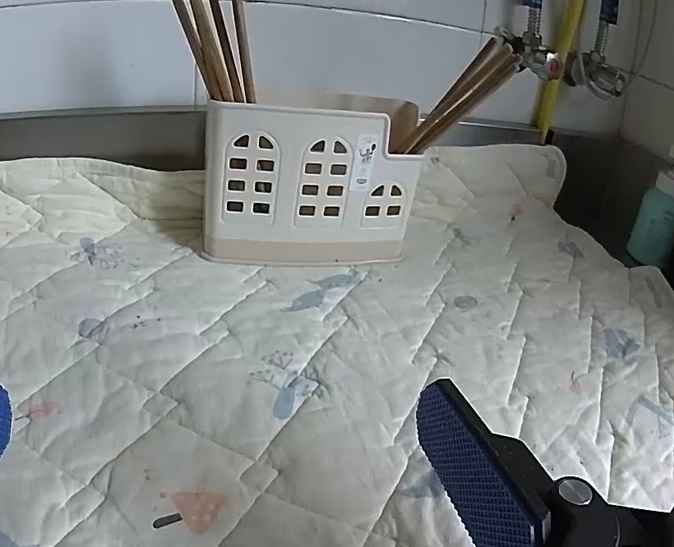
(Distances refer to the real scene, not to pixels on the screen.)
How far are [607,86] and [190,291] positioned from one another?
0.57 m

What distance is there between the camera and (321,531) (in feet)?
0.76

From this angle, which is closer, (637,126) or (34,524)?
(34,524)

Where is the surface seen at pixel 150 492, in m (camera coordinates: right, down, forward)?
(-0.089, 0.114, 0.229)

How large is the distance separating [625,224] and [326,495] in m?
0.66

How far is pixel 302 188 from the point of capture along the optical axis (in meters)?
0.42

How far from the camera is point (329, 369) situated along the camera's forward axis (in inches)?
13.38

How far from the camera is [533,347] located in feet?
1.30

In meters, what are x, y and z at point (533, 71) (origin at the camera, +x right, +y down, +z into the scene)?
(0.244, -0.227, 0.537)

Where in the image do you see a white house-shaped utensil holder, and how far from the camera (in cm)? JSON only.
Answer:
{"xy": [312, 186], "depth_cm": 41.9}

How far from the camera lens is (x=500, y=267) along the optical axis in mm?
510

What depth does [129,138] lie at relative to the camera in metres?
0.43

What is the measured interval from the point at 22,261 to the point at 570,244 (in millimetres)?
603

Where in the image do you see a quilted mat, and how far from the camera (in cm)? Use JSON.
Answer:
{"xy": [210, 408], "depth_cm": 28.8}

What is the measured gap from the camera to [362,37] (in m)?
0.49

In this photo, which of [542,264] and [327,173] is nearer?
[327,173]

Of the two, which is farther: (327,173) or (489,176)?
(489,176)

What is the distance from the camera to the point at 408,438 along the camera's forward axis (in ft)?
0.98

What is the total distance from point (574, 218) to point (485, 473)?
2.328ft
